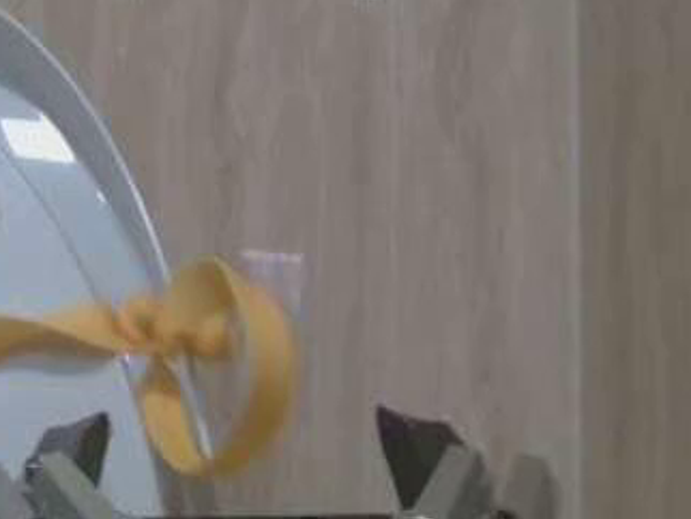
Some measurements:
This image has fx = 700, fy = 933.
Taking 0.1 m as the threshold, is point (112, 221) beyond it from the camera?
yes
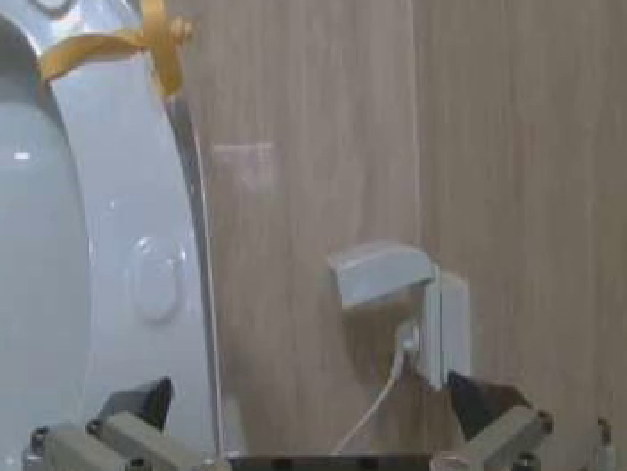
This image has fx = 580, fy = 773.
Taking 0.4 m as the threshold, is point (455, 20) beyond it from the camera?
yes
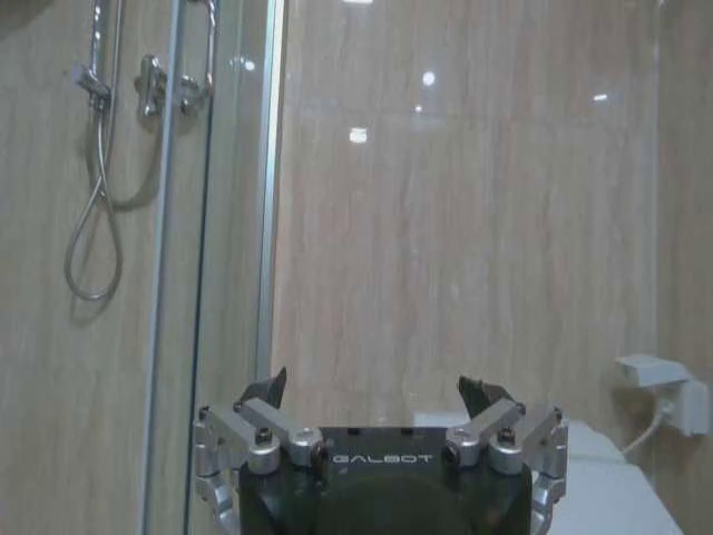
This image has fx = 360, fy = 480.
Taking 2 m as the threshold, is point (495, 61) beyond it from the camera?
no
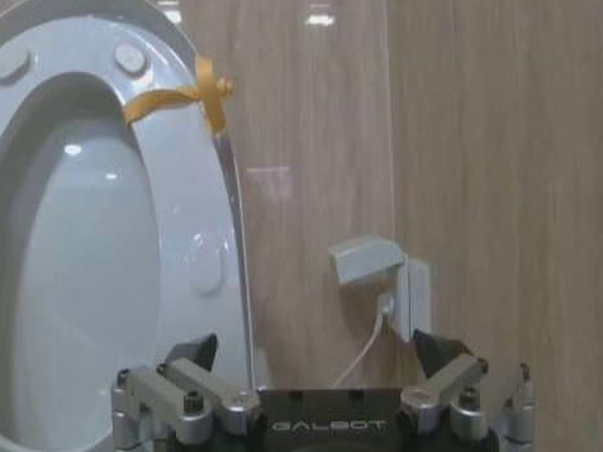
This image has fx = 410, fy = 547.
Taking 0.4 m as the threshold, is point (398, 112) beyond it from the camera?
yes
